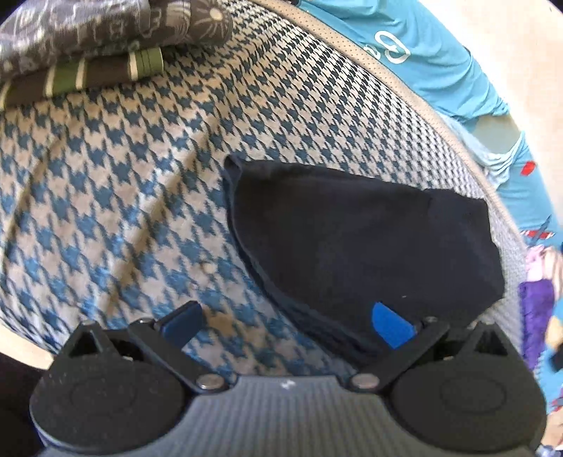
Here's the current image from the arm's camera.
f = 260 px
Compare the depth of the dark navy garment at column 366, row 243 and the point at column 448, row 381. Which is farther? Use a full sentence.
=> Comparing the point at column 448, row 381 and the dark navy garment at column 366, row 243, the more distant object is the dark navy garment at column 366, row 243.
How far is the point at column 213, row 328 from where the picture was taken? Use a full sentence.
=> The estimated depth of the point at column 213, row 328 from the camera is 14.4 cm.
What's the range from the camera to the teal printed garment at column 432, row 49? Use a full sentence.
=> The teal printed garment at column 432, row 49 appears at a camera distance of 32.0 cm.
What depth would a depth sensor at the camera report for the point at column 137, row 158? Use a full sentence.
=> The z-distance from the camera to the point at column 137, row 158 is 14.6 cm.
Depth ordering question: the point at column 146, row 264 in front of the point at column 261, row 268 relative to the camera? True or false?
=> true
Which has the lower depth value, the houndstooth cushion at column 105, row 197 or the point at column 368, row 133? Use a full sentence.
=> Of the houndstooth cushion at column 105, row 197 and the point at column 368, row 133, the camera is closer to the houndstooth cushion at column 105, row 197.
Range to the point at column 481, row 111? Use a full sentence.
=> Looking through the camera, the point at column 481, row 111 is about 37.4 cm away.
